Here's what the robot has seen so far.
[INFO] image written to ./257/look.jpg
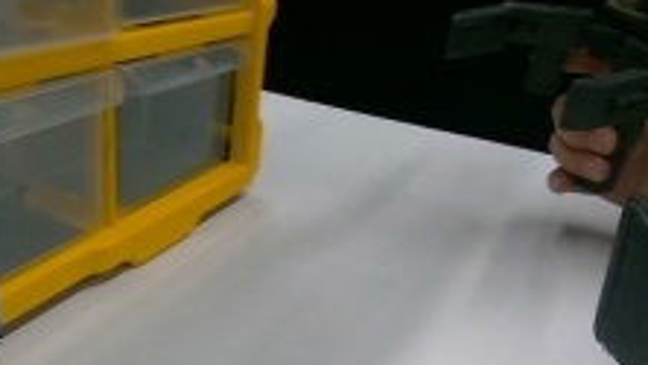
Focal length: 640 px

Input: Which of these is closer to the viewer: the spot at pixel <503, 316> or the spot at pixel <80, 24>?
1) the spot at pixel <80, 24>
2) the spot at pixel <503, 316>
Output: 1) the spot at pixel <80, 24>
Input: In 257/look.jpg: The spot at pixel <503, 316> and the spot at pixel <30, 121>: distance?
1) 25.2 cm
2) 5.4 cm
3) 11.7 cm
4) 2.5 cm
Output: 1) 25.2 cm
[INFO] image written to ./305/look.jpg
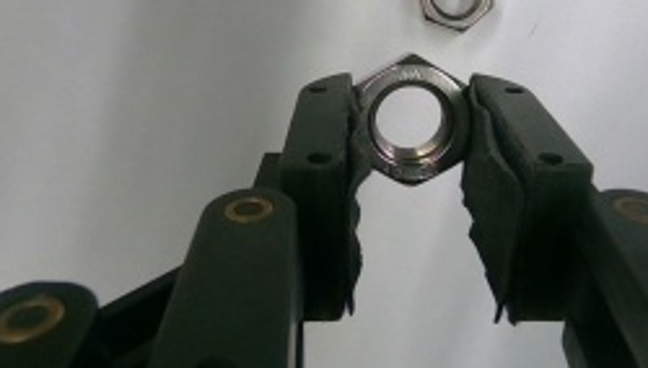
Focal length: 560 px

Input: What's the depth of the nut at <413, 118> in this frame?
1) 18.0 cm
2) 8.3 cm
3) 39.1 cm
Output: 1) 18.0 cm
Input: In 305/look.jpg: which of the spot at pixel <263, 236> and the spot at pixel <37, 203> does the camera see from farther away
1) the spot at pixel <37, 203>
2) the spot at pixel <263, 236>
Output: 1) the spot at pixel <37, 203>
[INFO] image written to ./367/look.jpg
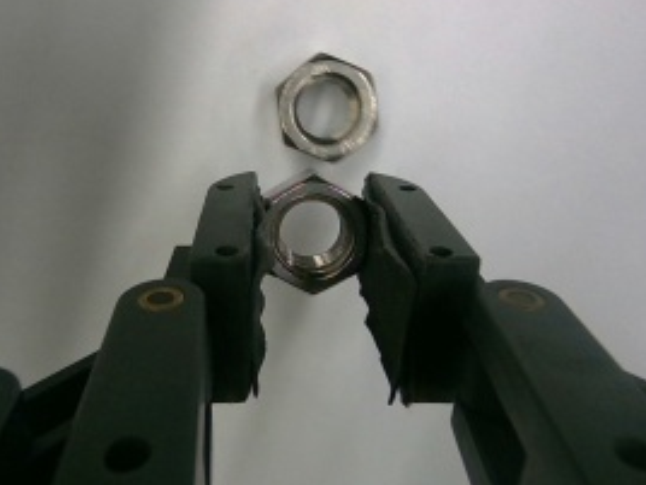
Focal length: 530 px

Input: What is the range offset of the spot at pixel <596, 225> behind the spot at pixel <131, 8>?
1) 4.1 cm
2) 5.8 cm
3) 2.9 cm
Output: 3) 2.9 cm
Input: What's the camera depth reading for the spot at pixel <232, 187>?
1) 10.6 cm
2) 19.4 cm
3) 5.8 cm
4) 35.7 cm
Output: 1) 10.6 cm
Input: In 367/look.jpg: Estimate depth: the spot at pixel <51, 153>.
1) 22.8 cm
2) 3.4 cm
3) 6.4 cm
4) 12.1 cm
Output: 4) 12.1 cm
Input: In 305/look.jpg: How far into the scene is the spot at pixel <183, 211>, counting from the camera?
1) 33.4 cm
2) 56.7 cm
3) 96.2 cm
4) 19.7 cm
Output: 4) 19.7 cm
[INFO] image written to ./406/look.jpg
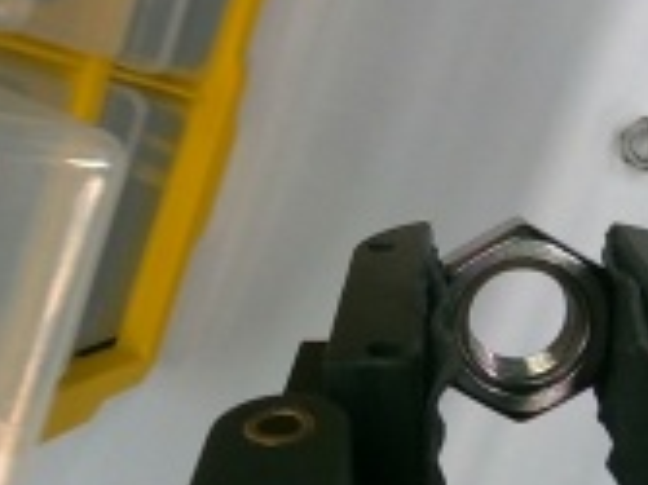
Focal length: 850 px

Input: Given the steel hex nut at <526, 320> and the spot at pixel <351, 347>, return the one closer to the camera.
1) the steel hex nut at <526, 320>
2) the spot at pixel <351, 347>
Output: 2) the spot at pixel <351, 347>
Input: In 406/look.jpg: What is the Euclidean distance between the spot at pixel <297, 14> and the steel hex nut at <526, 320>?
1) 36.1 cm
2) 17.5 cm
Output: 2) 17.5 cm
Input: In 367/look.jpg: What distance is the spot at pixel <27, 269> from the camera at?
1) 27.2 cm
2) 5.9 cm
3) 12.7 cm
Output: 3) 12.7 cm
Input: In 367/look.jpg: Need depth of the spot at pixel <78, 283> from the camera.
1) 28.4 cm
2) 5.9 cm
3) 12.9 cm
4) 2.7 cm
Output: 3) 12.9 cm
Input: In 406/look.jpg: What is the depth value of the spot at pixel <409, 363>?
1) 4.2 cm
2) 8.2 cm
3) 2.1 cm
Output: 2) 8.2 cm
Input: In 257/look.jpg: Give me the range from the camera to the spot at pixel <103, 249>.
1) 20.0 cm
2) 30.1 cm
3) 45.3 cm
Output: 2) 30.1 cm
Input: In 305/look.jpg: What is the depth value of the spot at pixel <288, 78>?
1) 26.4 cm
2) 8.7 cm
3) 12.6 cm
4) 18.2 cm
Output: 4) 18.2 cm
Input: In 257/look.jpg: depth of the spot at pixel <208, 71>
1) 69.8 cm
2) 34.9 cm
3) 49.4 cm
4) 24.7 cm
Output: 2) 34.9 cm
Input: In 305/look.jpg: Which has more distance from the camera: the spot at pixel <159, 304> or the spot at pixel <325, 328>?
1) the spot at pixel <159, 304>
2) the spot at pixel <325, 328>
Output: 2) the spot at pixel <325, 328>
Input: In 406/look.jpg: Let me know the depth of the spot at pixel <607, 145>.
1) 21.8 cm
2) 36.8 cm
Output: 2) 36.8 cm
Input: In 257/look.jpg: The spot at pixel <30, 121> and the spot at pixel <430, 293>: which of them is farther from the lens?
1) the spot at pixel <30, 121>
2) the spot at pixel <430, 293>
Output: 2) the spot at pixel <430, 293>
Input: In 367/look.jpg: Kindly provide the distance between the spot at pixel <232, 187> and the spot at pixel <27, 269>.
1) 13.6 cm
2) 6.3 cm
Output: 2) 6.3 cm
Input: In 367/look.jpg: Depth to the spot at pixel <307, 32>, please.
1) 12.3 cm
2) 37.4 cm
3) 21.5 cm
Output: 1) 12.3 cm
